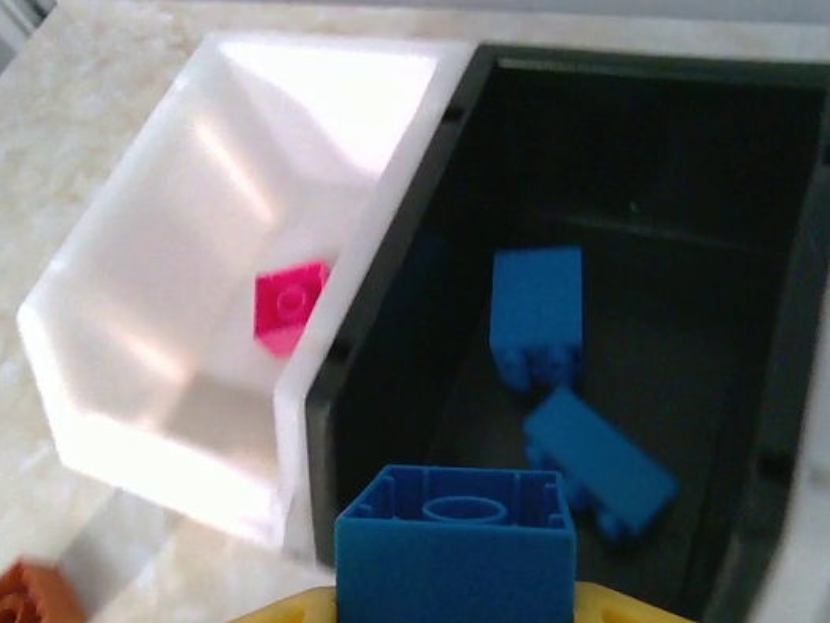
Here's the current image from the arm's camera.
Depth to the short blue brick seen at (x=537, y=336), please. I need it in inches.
about 8.3 inches
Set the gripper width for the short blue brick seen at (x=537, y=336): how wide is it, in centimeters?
about 3.1 centimeters
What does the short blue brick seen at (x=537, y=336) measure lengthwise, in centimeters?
about 4.6 centimeters
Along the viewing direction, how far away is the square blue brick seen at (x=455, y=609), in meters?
about 0.079 meters
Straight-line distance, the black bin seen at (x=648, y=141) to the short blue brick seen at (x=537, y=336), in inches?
about 3.0 inches
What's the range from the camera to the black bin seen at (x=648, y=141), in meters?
about 0.212 meters
